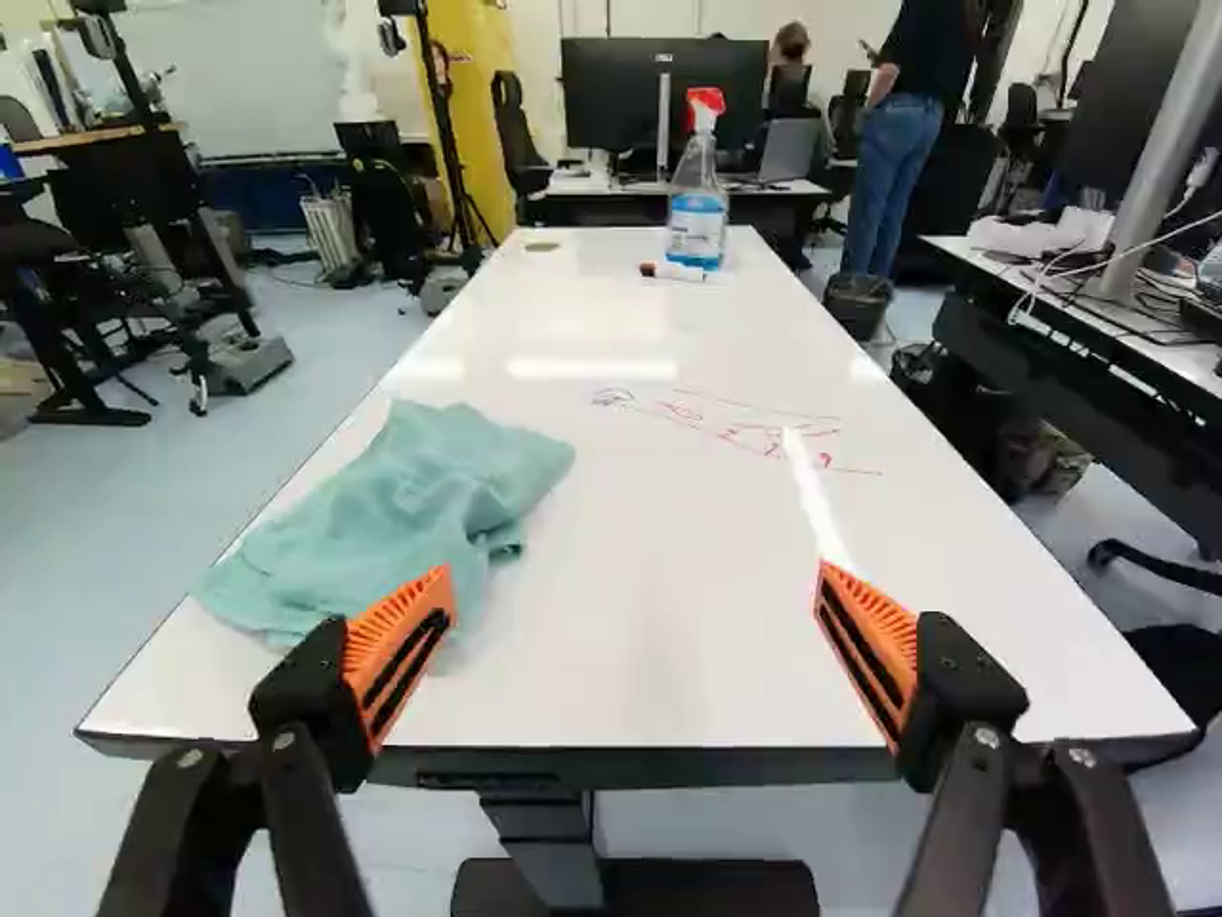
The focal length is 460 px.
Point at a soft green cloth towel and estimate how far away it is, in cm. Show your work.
Location: (440, 491)
Endpoints: (287, 644), (526, 430)
Size in pixels = sqrt((526 - 287)^2 + (644 - 430)^2) = 321 px
Real size ≈ 22.6 cm
Depth = focal length * real size / size in pixels = 460 * 22.6 / 321 = 32.4 cm
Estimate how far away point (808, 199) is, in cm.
206.1
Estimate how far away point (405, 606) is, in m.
0.147
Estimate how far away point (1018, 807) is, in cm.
10.3
